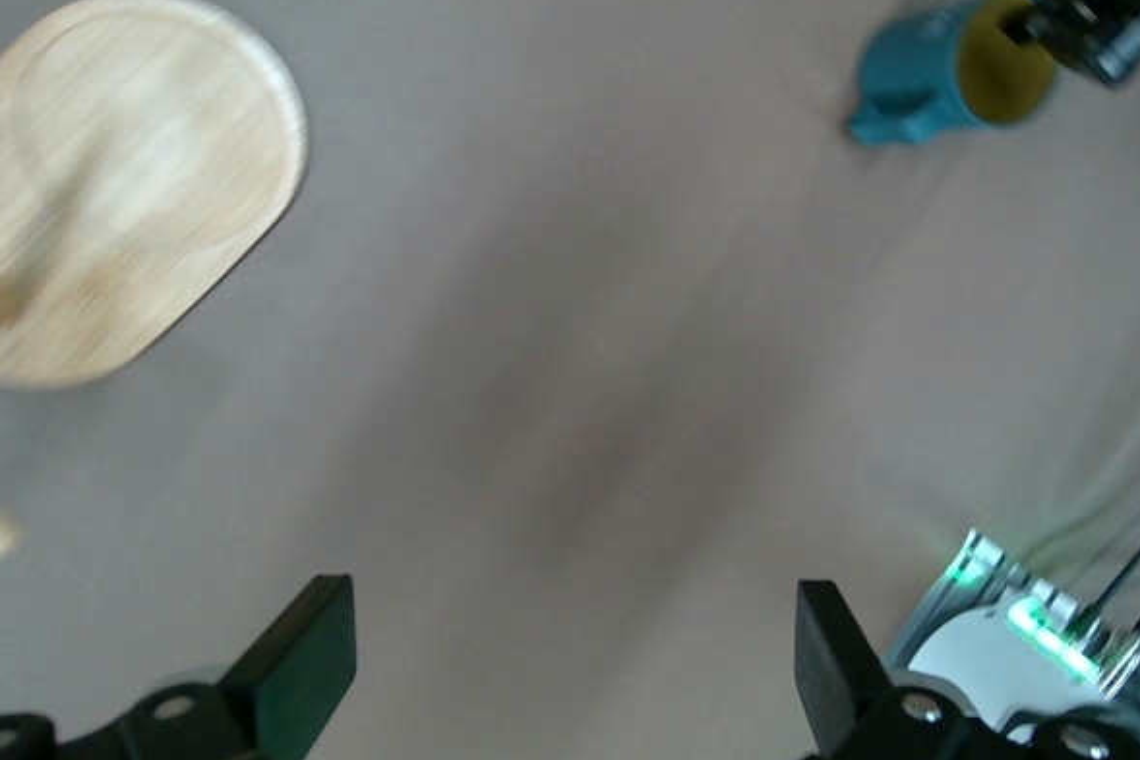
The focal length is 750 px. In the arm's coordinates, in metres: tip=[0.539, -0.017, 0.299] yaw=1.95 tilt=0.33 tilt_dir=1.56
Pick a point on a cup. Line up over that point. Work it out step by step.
Cup: at (943, 68)
Spot straight below the gripper: (454, 314)
Error right in the picture ≈ 0.276 m
Error up in the picture ≈ 0.136 m
Picture right, in the arm's axes = (cos(yaw), sin(yaw)) = (cos(1.95), sin(1.95)) = (-0.370, 0.929)
Picture up, in the arm's axes = (-sin(yaw), cos(yaw)) = (-0.929, -0.370)
Move = error right × picture right + error up × picture up = 0.276 × (-0.370, 0.929) + 0.136 × (-0.929, -0.370) = (-0.228, 0.206) m
Target = tip + move = (0.539, -0.017) + (-0.228, 0.206) = (0.311, 0.189) m
Distance to move = √((-0.228)² + 0.206²) = 0.307 m
Lined up before the move (within 0.02 m)? 0.307 ≥ 0.02, so no
